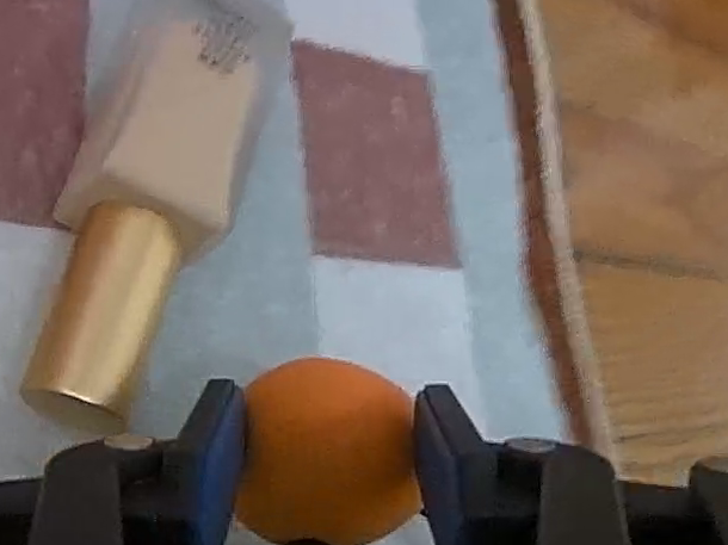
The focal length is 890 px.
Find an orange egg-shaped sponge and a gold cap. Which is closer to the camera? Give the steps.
Orange egg-shaped sponge: pixel (329, 429), depth ≈ 13.8 cm
Gold cap: pixel (85, 370), depth ≈ 16.3 cm
Compare the depths: 13.8 < 16.3
Closer to the camera: orange egg-shaped sponge
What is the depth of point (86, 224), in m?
0.180
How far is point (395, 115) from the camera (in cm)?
27.1
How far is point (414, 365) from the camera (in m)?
0.241
